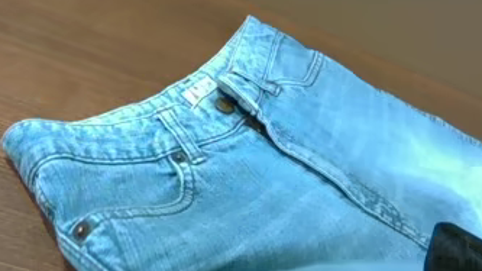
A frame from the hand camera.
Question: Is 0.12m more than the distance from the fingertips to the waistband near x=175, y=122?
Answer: No

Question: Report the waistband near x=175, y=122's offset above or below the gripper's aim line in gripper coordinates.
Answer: 0.115m down

